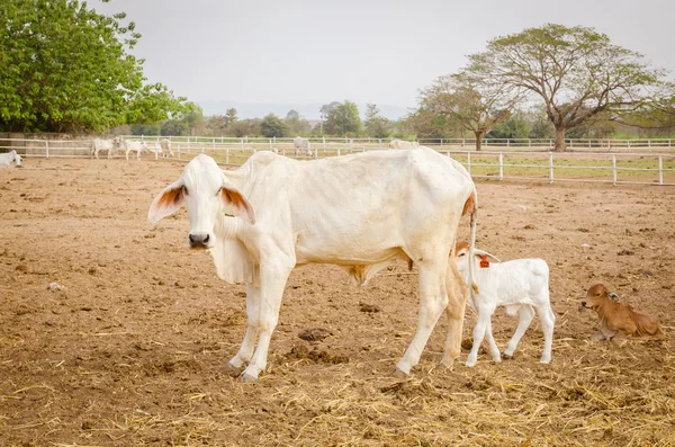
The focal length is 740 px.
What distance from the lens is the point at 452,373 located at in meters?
6.05

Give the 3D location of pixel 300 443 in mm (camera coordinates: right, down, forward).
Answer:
(-228, 1367, 4629)

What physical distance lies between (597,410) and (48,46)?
113ft

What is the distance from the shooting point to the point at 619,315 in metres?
6.98

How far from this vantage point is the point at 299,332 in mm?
7297

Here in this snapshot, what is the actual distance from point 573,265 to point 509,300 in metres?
3.84

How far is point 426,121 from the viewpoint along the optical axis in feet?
155

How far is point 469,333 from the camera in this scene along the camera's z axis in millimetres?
7434

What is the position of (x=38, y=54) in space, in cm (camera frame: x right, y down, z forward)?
(-1391, -786, 3459)

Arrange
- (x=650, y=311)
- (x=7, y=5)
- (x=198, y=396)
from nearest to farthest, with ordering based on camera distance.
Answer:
(x=198, y=396), (x=650, y=311), (x=7, y=5)

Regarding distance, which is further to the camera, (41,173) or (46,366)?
(41,173)

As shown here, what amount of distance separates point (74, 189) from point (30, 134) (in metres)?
19.3

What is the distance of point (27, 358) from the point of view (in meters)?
6.53

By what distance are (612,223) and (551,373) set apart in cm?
855

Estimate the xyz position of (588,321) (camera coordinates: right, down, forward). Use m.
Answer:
(2.67, 1.04, 7.89)

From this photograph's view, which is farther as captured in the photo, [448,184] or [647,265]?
[647,265]

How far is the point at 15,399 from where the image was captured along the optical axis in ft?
18.0

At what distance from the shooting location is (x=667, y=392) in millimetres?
5527

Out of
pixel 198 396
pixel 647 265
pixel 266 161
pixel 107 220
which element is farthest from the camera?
pixel 107 220

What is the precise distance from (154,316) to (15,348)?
1496 millimetres

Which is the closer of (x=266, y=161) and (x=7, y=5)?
(x=266, y=161)

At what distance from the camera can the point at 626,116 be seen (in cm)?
4066

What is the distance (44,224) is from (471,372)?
9.64m
